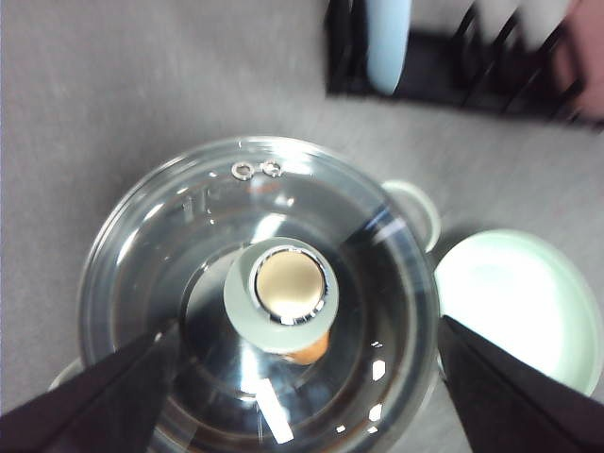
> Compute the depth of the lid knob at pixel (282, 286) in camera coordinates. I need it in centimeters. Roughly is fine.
Close to 24cm.
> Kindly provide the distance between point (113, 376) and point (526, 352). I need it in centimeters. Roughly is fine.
Roughly 48cm.
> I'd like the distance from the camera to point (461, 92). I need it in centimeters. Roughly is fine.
56cm or so.
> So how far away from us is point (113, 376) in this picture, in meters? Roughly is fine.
Around 0.09m.
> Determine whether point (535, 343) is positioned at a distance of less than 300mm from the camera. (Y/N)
N
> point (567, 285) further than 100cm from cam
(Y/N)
N
